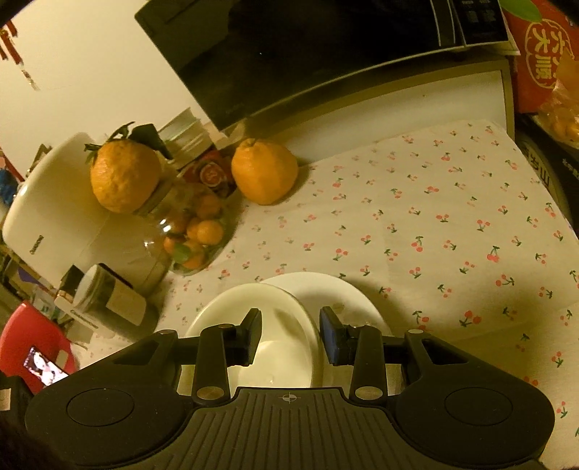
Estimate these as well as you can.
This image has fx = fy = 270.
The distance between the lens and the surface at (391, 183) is 29.7 centimeters.
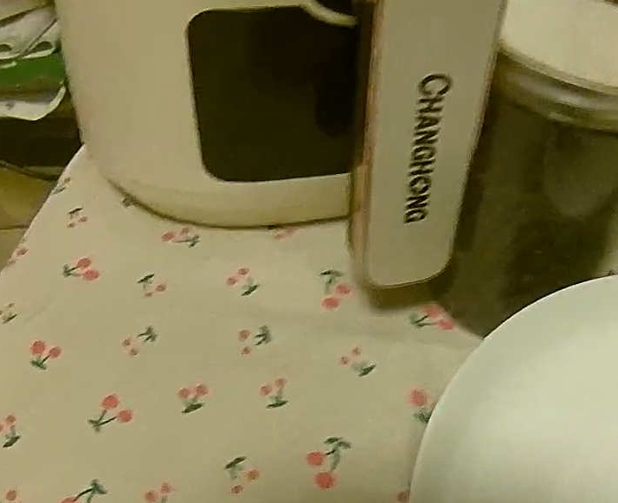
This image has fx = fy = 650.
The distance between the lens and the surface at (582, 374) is 17.2 centimeters.
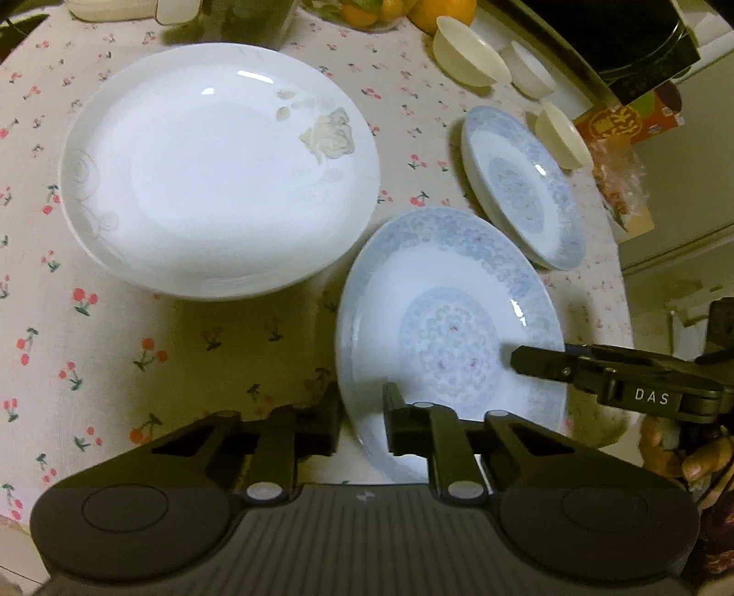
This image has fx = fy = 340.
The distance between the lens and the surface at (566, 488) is 5.4 centimeters.
